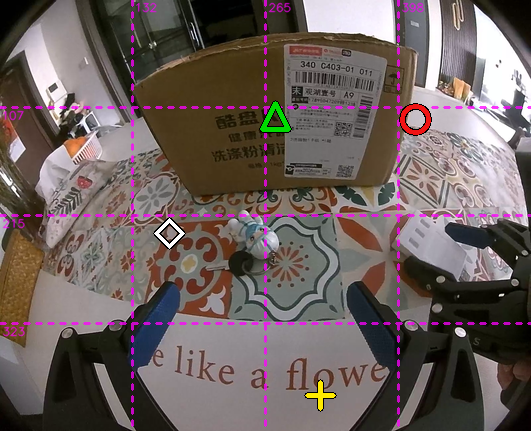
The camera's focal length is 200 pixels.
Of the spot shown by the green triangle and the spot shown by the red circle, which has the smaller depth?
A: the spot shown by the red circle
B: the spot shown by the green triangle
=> B
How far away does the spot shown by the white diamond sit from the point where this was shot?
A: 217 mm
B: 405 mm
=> A
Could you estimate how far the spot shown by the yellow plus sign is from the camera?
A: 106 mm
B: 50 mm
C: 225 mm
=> A
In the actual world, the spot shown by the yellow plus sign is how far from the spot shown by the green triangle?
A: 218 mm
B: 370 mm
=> A
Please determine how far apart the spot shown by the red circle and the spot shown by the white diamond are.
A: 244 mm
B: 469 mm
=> B
